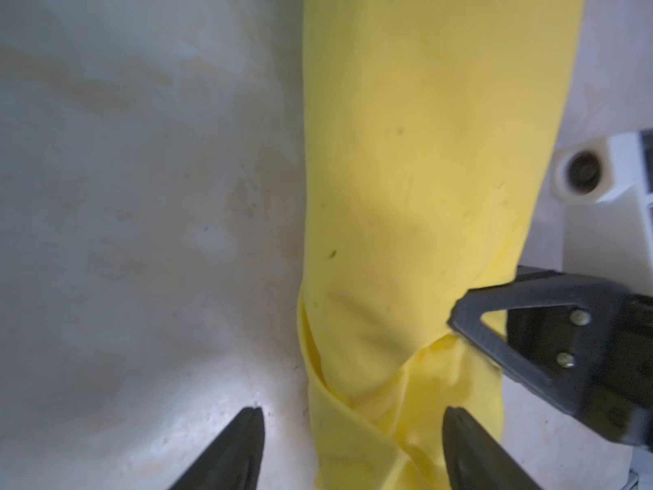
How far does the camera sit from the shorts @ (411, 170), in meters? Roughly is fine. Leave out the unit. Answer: 0.09
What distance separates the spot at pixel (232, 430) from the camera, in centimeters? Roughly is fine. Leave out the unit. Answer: 8
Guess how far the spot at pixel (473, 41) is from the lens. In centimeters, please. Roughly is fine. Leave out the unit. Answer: 8
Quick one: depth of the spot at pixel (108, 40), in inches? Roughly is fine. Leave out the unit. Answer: 4
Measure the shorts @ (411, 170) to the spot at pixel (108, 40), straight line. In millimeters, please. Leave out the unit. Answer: 107
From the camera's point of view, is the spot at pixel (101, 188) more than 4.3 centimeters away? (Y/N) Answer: Y
